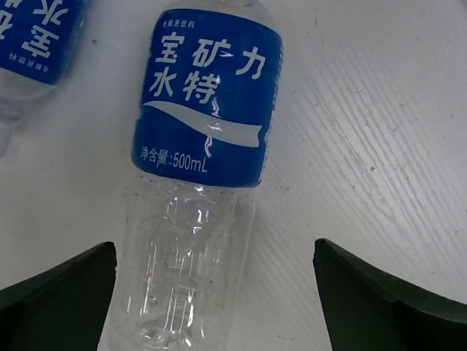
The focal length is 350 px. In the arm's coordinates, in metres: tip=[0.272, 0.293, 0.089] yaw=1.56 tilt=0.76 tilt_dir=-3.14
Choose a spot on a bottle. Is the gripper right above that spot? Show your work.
Bottle: at (199, 164)
Going straight down, the gripper lands at: (220, 223)
Error right in the picture ~ -0.005 m
Error up in the picture ~ 0.035 m
Picture right, in the arm's axes = (cos(yaw), sin(yaw)) = (cos(1.56), sin(1.56)) = (0.011, 1.000)
Picture up, in the arm's axes = (-sin(yaw), cos(yaw)) = (-1.000, 0.011)
Move = error right * picture right + error up * picture up = -0.005 * (0.011, 1.000) + 0.035 * (-1.000, 0.011) = (-0.035, -0.005) m
Target = tip + move = (0.272, 0.293) + (-0.035, -0.005) = (0.237, 0.288) m
Distance to move = sqrt((-0.035)**2 + (-0.005)**2) = 0.035 m
Lined up (within 0.02 m)? 0.035 >= 0.02, so no
